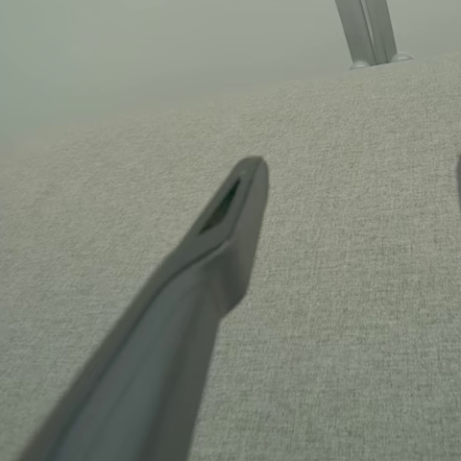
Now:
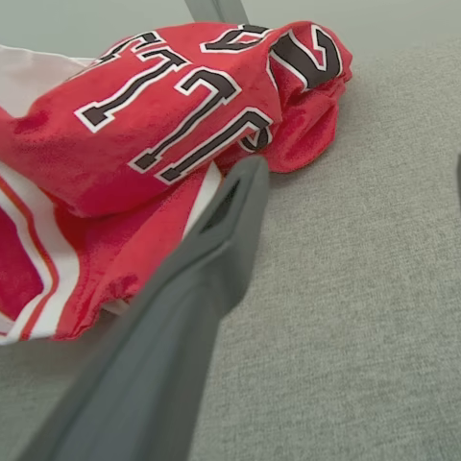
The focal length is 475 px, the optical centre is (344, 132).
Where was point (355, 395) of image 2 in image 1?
out of view
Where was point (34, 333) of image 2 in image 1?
hidden
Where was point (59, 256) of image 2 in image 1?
hidden
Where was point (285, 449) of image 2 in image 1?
out of view
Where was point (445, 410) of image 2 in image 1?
out of view
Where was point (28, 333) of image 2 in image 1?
hidden
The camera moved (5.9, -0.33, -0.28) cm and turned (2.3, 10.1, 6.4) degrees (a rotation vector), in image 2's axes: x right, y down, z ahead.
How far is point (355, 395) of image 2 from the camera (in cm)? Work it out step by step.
Match in image 1: out of view, so can't triangulate
Depth by eye ≈ 18.0 cm
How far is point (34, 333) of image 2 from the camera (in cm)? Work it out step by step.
Match in image 1: hidden, so can't triangulate
Depth by eye ≈ 19.4 cm
